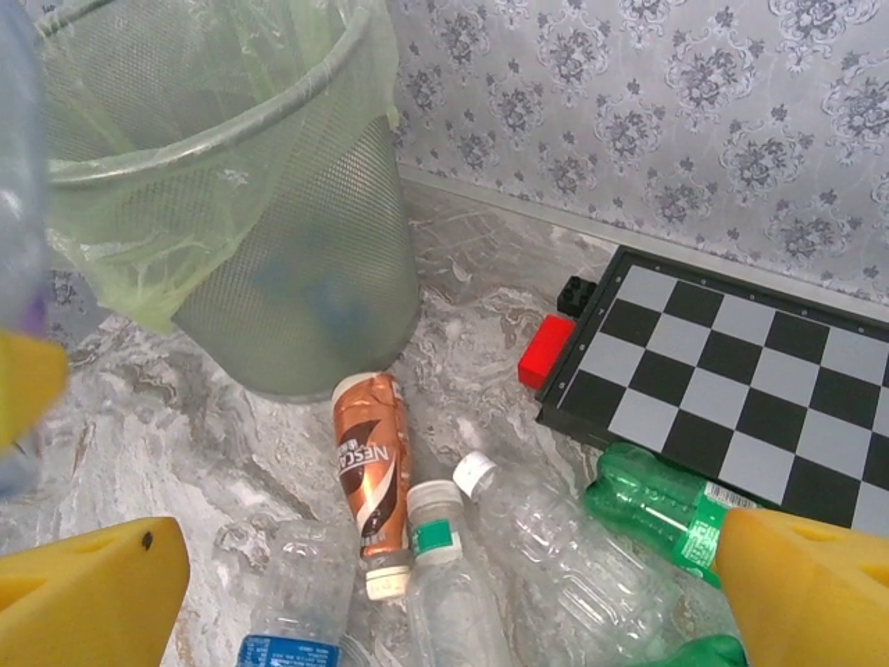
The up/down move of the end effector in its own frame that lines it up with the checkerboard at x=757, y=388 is 136 mm down.
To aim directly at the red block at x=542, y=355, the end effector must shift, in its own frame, down.
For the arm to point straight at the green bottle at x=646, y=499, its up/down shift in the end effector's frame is 178 mm down.
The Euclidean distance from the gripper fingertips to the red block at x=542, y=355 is 374 mm.
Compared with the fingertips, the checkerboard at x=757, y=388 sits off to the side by 232 mm to the right.
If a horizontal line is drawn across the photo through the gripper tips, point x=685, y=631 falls below it.
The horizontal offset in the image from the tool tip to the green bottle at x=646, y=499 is 132 mm to the right.
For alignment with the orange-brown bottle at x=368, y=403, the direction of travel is left.
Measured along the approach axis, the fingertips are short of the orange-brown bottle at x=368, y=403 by 288 mm.
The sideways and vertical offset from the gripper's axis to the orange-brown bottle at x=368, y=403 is 60 mm to the left and 156 mm down.
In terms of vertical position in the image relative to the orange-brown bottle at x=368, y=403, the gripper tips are further down.
